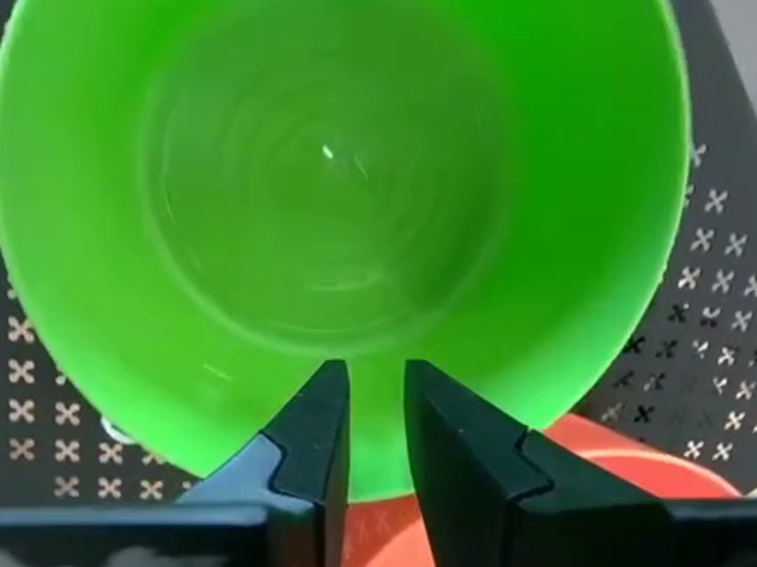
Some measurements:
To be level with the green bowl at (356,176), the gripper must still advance 4.4 centimetres.
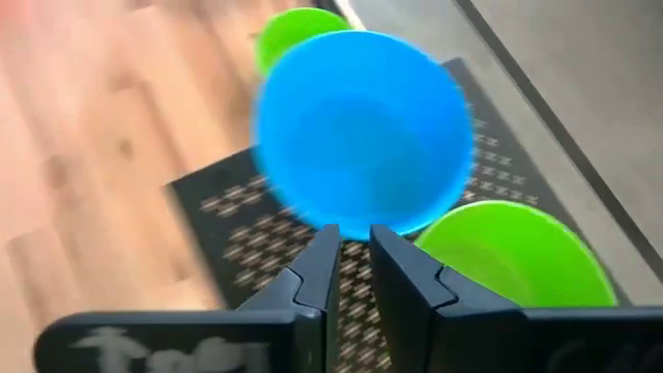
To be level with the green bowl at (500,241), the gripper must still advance 8.3 centimetres.
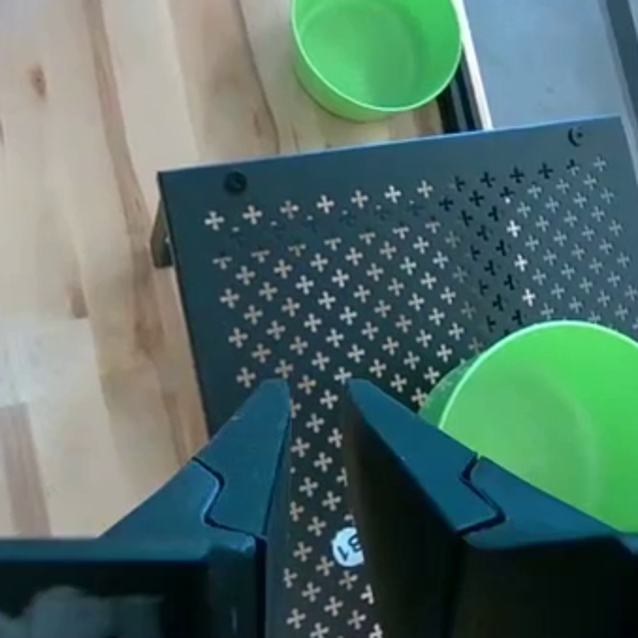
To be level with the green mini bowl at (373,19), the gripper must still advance 39.3 centimetres.
